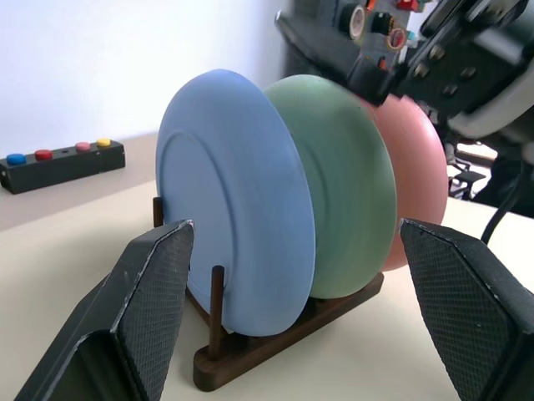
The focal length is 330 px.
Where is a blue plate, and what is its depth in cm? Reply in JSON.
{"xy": [230, 175], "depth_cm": 17.7}
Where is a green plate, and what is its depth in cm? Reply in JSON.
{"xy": [342, 149], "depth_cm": 19.8}
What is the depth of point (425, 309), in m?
0.087
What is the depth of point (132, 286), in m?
0.063
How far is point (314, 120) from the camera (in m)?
0.206
